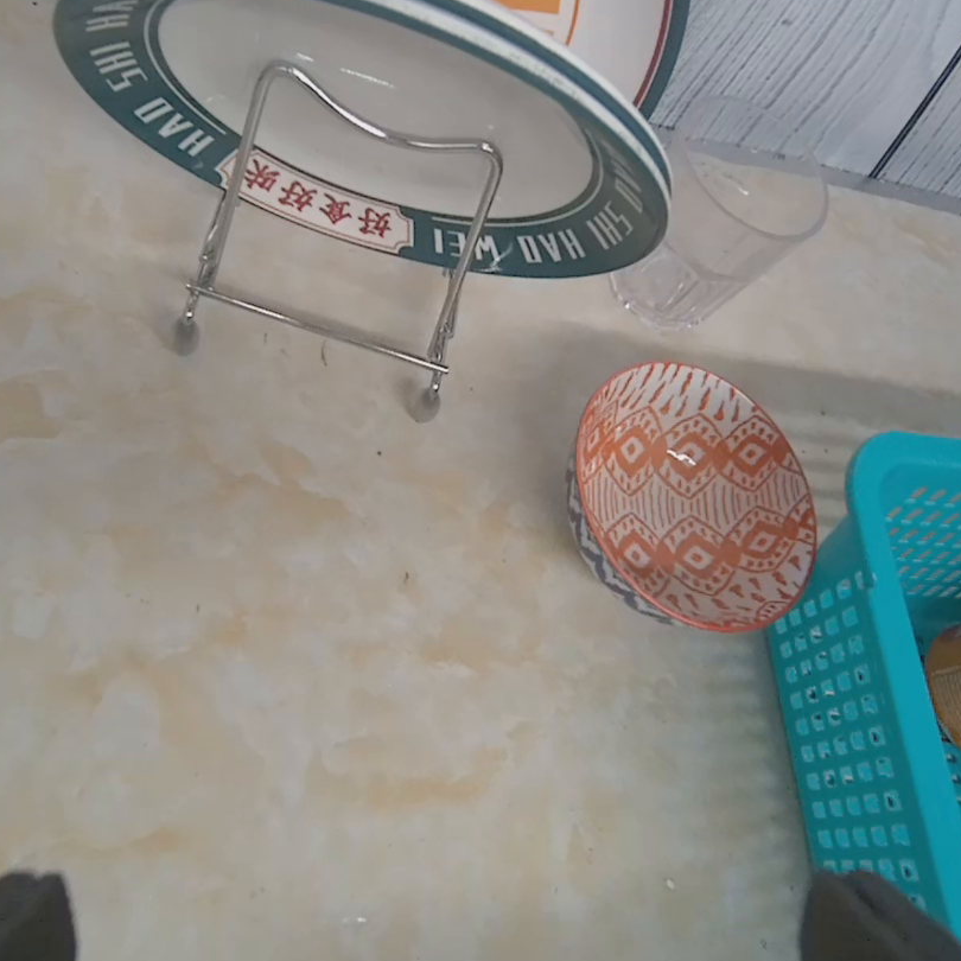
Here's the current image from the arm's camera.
- What's the orange-patterned bowl's width? Answer in a sentence.
- From the image, the width of the orange-patterned bowl is estimated at 108 millimeters.
- What is the depth value of the orange-patterned bowl? Answer in a sentence.
- The distance between the lens and the orange-patterned bowl is 382 millimeters.
